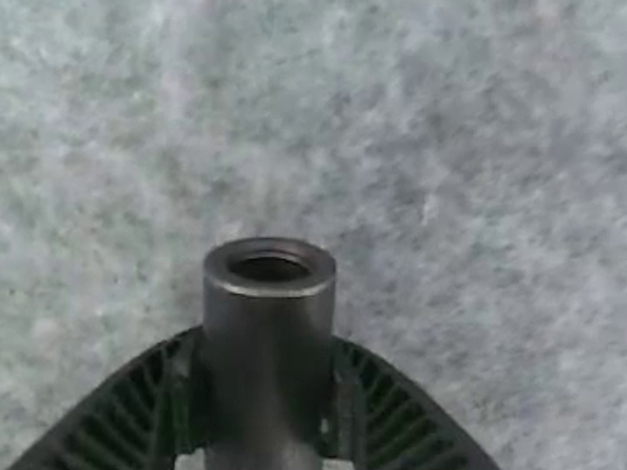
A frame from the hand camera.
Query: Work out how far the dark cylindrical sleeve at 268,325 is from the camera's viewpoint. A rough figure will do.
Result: 11 centimetres.
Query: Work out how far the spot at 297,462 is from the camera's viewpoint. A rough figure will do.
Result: 12 centimetres.
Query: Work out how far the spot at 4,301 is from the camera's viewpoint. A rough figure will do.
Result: 13 centimetres.
